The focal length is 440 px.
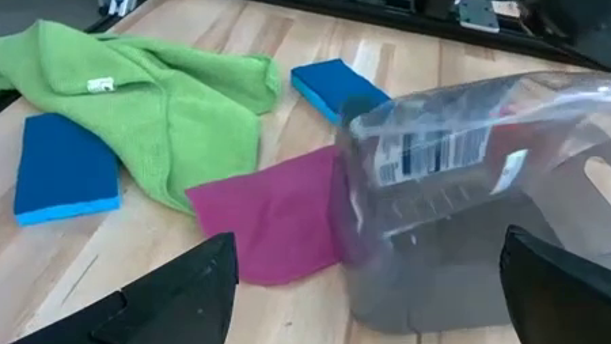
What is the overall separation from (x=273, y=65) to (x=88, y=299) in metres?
0.252

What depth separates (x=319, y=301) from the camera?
0.281 meters

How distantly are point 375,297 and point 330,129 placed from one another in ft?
0.603

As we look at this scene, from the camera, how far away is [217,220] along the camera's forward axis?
12.32 inches

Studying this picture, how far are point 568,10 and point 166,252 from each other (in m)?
0.276

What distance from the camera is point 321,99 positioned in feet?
1.378

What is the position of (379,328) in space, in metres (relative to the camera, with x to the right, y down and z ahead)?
(0.046, 0.096, 0.268)

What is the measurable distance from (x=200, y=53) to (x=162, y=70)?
0.121 feet

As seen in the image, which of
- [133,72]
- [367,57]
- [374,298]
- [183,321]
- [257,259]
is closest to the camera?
[183,321]

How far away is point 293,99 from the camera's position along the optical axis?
439 millimetres

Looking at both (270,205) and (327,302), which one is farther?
(270,205)

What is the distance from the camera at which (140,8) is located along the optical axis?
1.817 ft

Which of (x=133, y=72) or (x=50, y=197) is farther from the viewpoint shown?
(x=133, y=72)

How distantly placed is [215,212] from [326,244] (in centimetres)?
8.1

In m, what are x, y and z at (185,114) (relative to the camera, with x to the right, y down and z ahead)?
(-0.102, -0.049, 0.388)

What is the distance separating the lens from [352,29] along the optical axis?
0.565 m

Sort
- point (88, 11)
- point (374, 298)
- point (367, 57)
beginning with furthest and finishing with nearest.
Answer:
point (88, 11) → point (367, 57) → point (374, 298)

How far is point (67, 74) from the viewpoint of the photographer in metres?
0.389

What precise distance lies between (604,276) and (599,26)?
19.9cm

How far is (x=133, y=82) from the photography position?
0.394 metres

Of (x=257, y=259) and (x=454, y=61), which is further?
(x=454, y=61)

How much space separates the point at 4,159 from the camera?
34.8cm

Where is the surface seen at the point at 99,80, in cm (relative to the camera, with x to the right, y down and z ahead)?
(-17.5, -7.8, 39.1)
